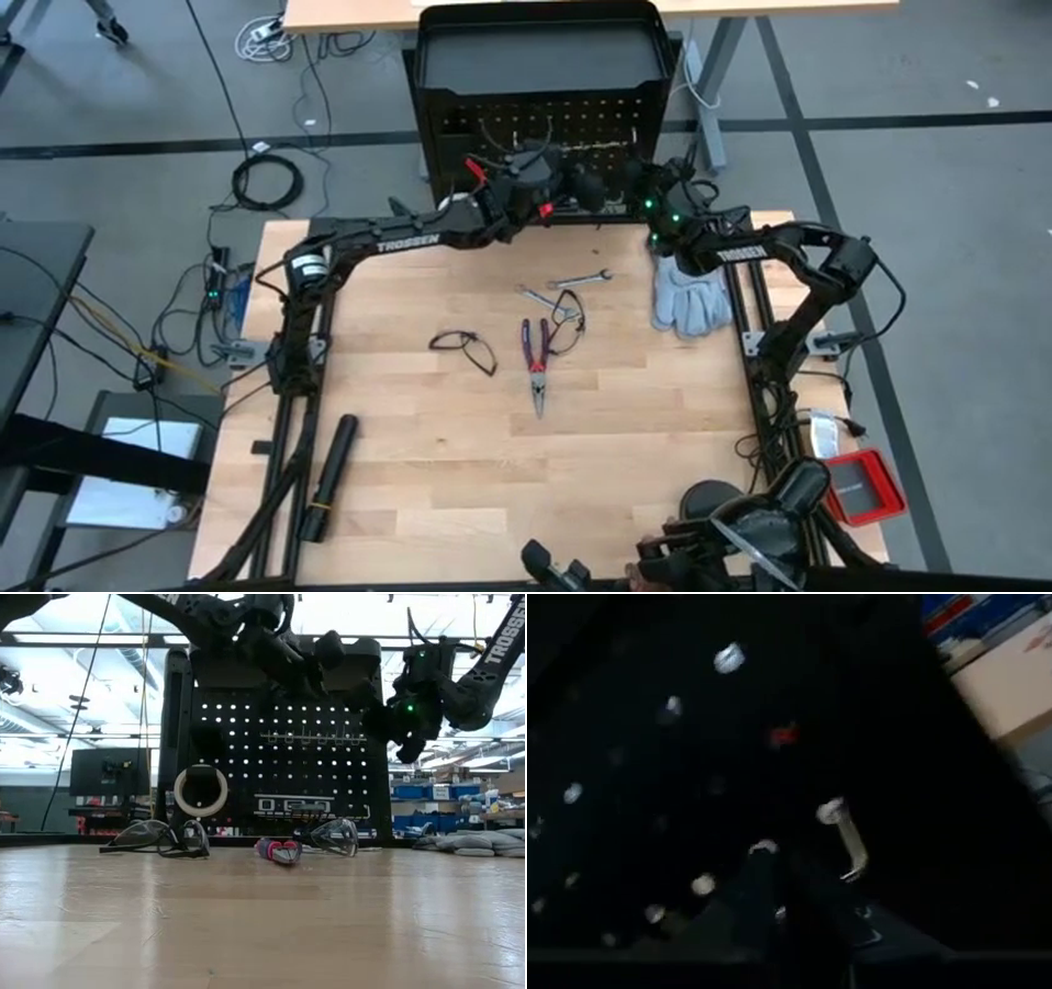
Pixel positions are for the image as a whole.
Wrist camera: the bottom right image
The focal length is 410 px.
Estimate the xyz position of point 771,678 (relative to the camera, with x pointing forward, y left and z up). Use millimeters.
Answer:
(131, 6, 36)

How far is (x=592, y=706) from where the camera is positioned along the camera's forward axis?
5.77 inches

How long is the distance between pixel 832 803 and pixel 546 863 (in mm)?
140

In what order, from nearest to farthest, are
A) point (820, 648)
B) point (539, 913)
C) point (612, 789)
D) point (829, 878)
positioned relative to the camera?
point (829, 878), point (820, 648), point (612, 789), point (539, 913)

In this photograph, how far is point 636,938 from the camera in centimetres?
18.1

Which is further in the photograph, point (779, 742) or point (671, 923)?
point (671, 923)

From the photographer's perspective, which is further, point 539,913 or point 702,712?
point 539,913

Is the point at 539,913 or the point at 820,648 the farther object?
the point at 539,913

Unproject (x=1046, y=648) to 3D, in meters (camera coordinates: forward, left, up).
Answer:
(1.000, -0.585, 0.328)

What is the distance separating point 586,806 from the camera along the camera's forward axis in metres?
0.163

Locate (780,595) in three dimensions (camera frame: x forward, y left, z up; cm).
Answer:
(12.2, 0.3, 5.8)

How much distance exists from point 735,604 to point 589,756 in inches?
3.24

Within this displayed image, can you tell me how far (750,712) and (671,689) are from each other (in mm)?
30

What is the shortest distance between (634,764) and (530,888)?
0.101m

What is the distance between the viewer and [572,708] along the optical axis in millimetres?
149

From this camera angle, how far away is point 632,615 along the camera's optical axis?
132mm

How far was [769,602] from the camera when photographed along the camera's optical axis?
0.123 metres

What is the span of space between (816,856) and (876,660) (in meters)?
0.066

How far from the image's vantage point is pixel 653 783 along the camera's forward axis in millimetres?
149

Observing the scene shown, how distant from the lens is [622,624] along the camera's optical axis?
134 millimetres

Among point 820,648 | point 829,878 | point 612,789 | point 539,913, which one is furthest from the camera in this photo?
point 539,913

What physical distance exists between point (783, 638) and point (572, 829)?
0.397ft

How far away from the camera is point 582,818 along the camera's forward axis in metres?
0.165
